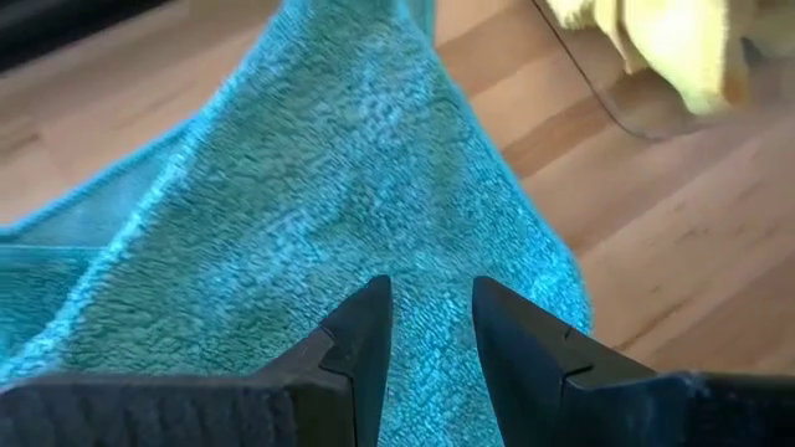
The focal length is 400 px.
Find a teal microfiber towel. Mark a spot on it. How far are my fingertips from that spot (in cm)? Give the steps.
Where the fingertips would meet: pixel (437, 297), depth ≈ 11.0 cm
Teal microfiber towel: pixel (329, 181), depth ≈ 15.7 cm
Ahead = object depth - fingertip depth = 15.7 - 11.0 = 4.7 cm
Right of the fingertips ≈ -3.8 cm
Down from the fingertips ≈ -3.7 cm
Straight-line distance = sqrt(ahead^2 + right^2 + down^2) = sqrt(4.7^2 + (-3.8)^2 + (-3.7)^2) = 7.1 cm
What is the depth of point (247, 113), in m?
0.151
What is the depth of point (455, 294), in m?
0.159
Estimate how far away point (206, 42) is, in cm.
16.3
